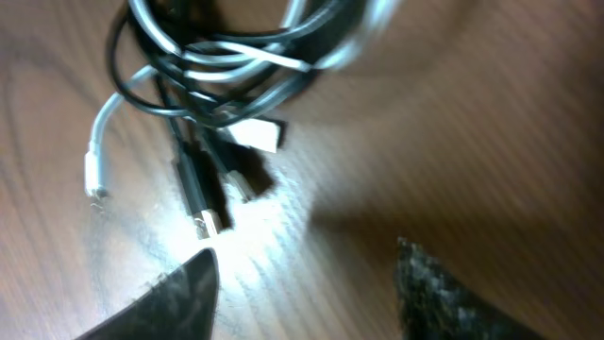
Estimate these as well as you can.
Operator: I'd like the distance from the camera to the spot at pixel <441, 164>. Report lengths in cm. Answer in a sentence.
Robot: The camera is 11.8cm from the spot at pixel <441, 164>.
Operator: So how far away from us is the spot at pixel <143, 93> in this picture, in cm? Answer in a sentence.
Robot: I'd say 15.5cm.
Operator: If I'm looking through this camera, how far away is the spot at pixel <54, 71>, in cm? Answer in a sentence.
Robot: The depth is 17.1cm.
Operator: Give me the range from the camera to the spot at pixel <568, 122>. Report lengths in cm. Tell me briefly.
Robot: 10.7cm.
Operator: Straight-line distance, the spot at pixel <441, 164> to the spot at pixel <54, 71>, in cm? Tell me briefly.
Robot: 20.8cm
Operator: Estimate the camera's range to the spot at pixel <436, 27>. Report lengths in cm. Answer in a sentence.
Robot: I'd estimate 11.8cm.
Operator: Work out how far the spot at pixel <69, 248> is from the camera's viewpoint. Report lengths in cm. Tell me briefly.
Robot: Roughly 17.1cm.
